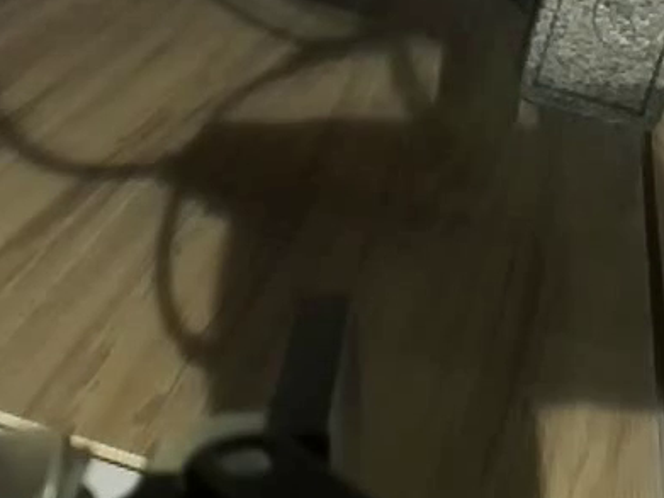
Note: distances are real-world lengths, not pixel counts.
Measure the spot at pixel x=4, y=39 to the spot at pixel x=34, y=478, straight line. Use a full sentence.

Measured in 3D, the distance from the spot at pixel x=4, y=39 to the spot at pixel x=34, y=478 is 82.7cm.

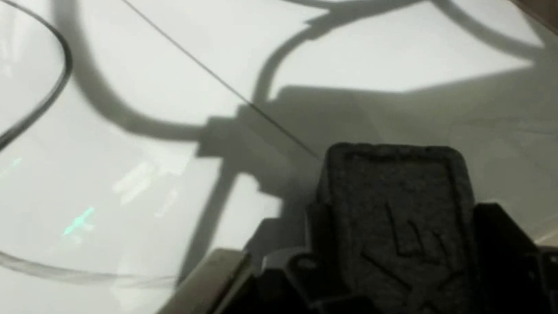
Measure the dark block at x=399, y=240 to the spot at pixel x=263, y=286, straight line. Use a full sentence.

Measured in 3D, the distance from the dark block at x=399, y=240 to the spot at pixel x=263, y=286 is 4.9cm.

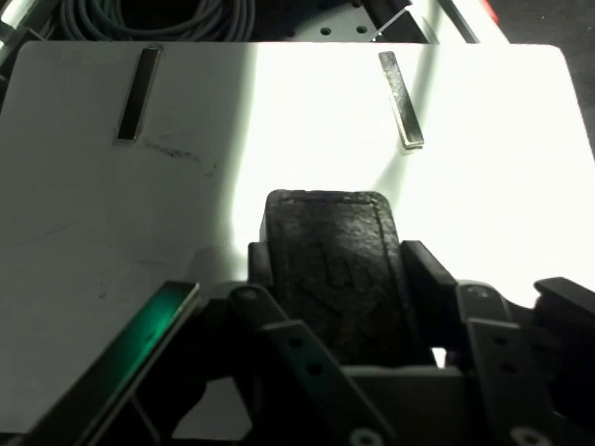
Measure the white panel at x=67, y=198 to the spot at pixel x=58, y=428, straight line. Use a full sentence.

Measured in 3D, the distance from the white panel at x=67, y=198 to the spot at pixel x=58, y=428 is 15.9cm.

